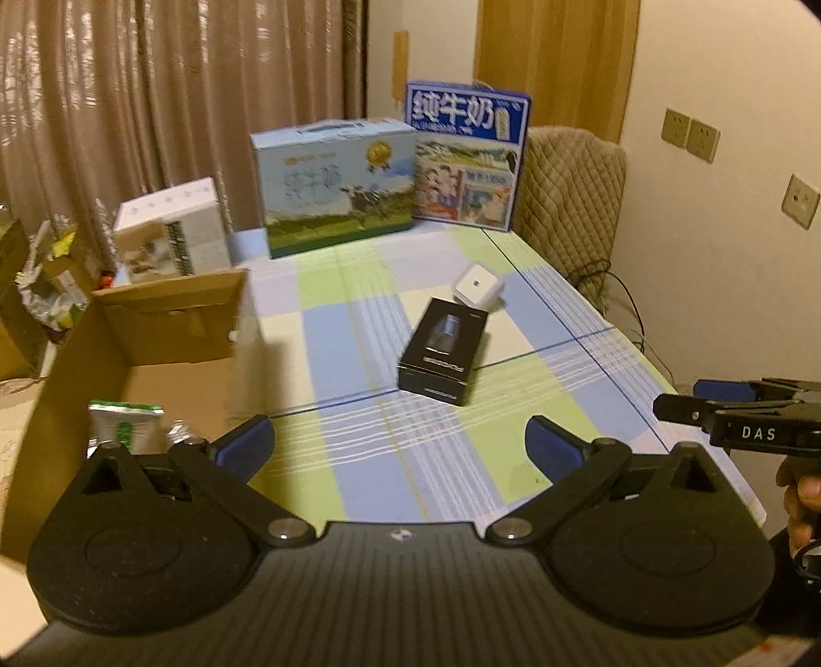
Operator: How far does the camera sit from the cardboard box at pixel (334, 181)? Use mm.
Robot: 596 mm
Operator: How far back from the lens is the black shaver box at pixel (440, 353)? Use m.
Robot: 0.427 m
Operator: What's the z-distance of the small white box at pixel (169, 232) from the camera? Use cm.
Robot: 50.7 cm
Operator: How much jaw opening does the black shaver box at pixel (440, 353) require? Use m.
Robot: 0.076 m
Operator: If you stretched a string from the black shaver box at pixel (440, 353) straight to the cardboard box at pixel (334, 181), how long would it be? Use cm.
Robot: 35.2 cm
